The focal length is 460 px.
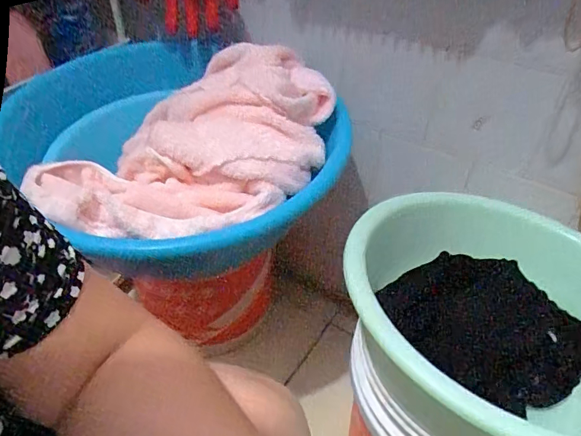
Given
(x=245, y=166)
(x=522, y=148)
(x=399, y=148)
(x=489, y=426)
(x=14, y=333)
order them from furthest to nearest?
(x=399, y=148), (x=522, y=148), (x=245, y=166), (x=489, y=426), (x=14, y=333)

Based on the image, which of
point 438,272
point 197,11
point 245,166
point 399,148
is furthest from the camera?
point 399,148

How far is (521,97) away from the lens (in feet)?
1.799

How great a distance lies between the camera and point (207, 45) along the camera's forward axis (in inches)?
27.81

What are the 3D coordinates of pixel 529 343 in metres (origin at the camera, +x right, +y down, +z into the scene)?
(0.290, 0.152, 0.553)

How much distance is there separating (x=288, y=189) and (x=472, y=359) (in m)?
0.323

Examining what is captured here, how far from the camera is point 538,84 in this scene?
1.741 feet

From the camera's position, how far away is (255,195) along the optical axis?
1.669 ft

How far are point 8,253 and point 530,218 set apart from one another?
57.7 centimetres

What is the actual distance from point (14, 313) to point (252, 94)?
38.9 centimetres

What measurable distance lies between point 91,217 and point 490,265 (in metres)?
0.458

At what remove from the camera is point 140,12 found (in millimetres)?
747

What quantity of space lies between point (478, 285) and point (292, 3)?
41.5 cm

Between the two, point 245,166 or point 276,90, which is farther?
point 276,90

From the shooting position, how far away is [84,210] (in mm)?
488

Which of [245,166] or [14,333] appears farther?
[245,166]

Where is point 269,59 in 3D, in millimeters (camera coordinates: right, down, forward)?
(-28, -210, 602)

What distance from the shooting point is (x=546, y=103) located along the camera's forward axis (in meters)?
0.557

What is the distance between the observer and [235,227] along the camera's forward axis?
1.541 feet

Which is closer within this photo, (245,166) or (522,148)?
(245,166)

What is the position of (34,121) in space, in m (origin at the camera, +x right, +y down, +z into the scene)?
(-0.440, -0.165, 0.781)

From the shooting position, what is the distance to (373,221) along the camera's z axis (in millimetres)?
594

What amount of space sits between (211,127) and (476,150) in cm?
39.3
